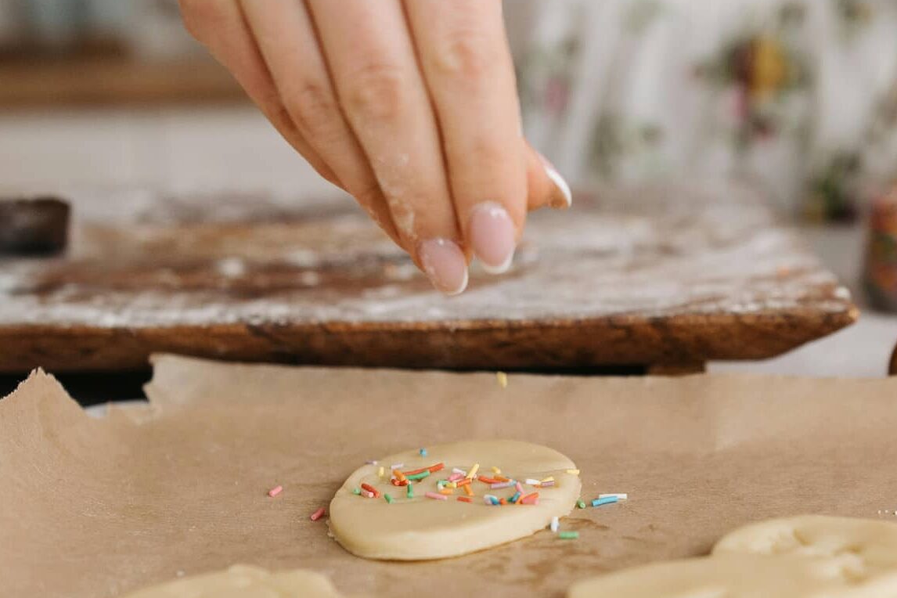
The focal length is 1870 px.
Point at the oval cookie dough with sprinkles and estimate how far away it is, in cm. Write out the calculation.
Location: (453, 499)
Endpoints: (332, 520), (578, 478)
Apparent size = √((578 - 332)² + (520 - 478)²) = 250 px
Real size ≈ 4.9 cm
Distance = focal length · real size / apparent size = 1870 · 4.9 / 250 = 36.7 cm
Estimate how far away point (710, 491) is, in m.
0.382
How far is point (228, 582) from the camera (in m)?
0.335
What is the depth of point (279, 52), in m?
0.335
